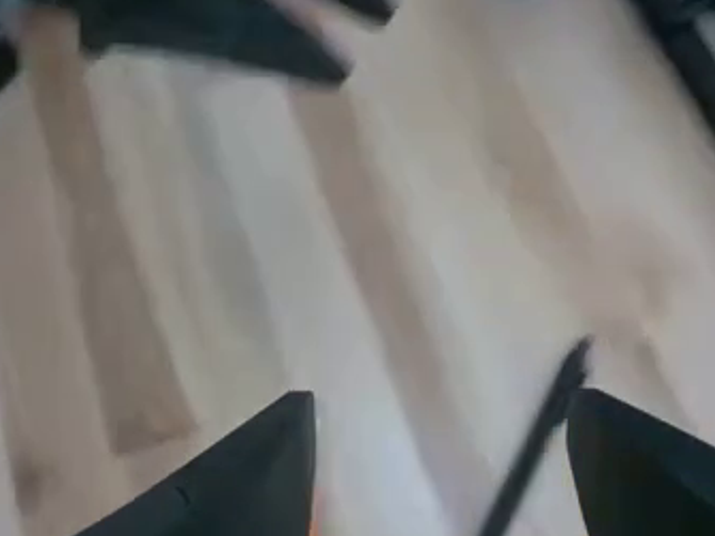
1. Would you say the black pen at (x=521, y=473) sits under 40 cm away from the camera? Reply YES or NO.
YES
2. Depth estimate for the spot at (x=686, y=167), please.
Roughly 38.6 cm from the viewpoint.
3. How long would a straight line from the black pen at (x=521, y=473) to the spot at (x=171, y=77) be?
Estimated: 27.9 cm.
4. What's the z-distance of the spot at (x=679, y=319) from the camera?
Roughly 35.0 cm from the viewpoint.
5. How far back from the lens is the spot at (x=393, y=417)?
The camera is 32.4 cm from the spot at (x=393, y=417).
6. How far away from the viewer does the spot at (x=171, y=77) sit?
The camera is 39.2 cm from the spot at (x=171, y=77).
